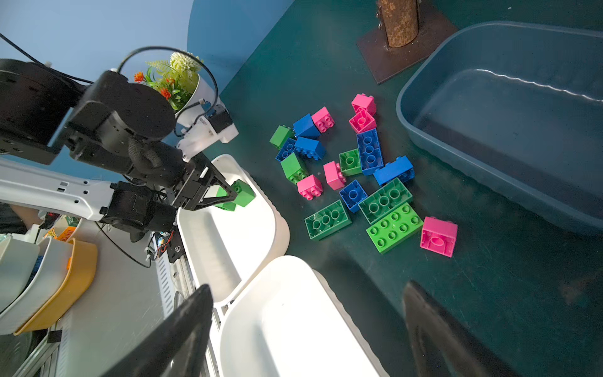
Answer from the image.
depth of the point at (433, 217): 10.0 in
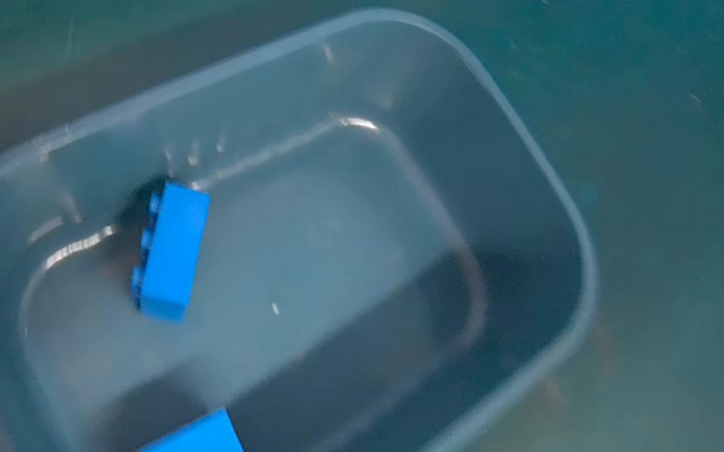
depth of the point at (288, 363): 9.7 in
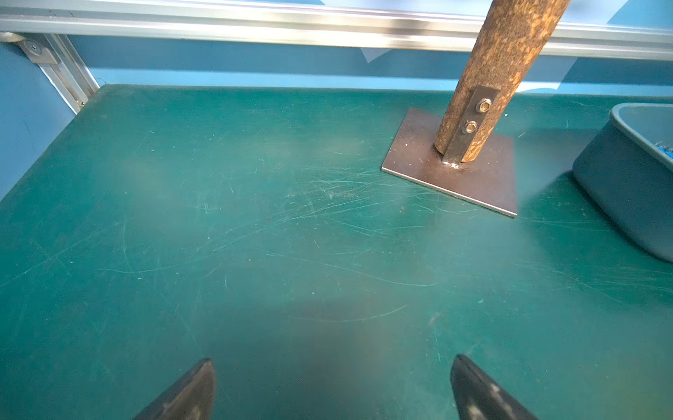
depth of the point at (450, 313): 6.7 in
